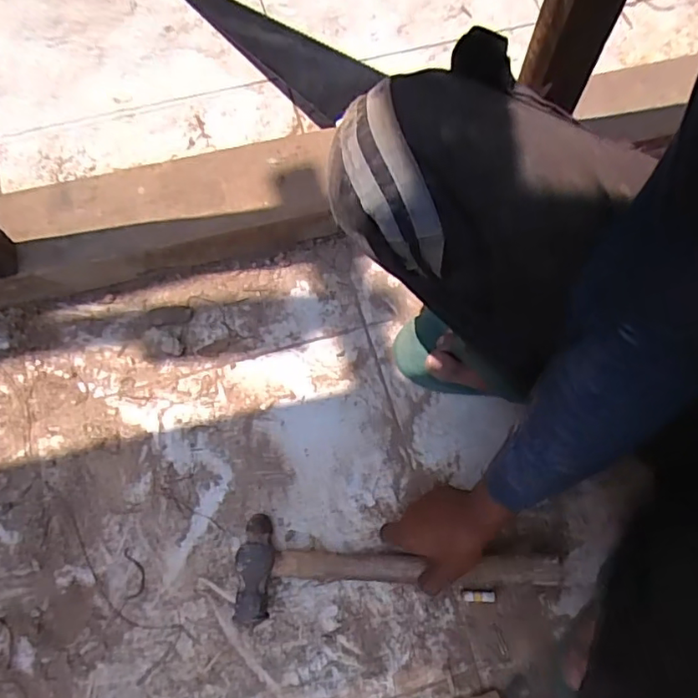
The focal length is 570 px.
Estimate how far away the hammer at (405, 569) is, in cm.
59.5
